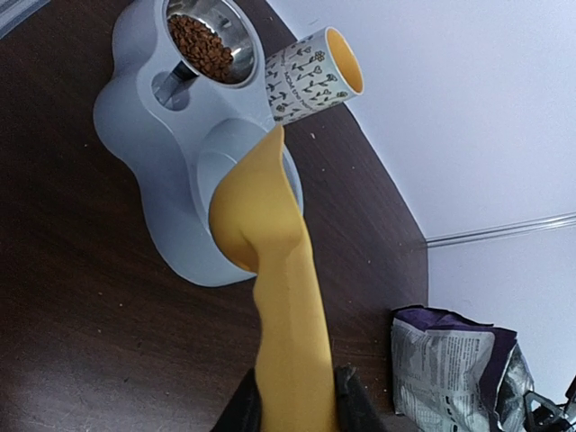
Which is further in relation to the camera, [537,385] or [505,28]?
[537,385]

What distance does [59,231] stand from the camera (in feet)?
0.52

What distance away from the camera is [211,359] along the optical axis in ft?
0.79

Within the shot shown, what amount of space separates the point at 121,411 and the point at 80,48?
0.28 meters

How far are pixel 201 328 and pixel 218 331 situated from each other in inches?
0.76

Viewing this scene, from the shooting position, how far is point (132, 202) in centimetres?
20.8

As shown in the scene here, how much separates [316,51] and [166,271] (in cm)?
25.0

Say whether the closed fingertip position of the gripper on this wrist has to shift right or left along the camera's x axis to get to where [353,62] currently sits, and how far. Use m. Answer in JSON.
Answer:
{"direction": "right", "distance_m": 0.069}

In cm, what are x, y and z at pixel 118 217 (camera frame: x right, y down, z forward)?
(-13.1, -0.6, 19.7)

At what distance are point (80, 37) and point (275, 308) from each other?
26.2cm

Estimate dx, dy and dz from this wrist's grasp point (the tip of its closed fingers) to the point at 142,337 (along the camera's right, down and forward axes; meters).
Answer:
(-0.115, 0.031, 0.101)

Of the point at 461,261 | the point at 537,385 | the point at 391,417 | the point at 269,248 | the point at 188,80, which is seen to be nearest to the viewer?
the point at 269,248

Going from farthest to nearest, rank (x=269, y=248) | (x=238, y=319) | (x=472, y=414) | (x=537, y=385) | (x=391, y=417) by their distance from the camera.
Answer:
(x=537, y=385) > (x=391, y=417) > (x=472, y=414) > (x=238, y=319) > (x=269, y=248)

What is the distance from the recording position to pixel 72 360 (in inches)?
5.80

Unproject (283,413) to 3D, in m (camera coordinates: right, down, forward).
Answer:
(-0.004, 0.051, 0.071)

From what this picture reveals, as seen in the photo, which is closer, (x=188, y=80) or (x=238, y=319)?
(x=188, y=80)

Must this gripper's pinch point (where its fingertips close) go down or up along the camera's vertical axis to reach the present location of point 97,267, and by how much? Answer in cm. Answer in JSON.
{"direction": "up", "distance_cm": 2.4}

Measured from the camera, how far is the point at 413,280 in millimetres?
791

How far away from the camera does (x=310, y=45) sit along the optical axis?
276mm

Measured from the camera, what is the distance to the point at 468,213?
89.0 cm

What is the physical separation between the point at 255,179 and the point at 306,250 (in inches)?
1.61

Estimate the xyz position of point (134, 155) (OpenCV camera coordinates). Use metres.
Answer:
(-0.120, -0.052, 0.199)

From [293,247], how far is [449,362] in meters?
0.43

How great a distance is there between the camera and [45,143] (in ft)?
0.50

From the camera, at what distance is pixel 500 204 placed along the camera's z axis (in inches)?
32.32

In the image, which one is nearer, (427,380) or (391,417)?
(427,380)

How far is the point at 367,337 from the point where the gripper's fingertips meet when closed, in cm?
44.8
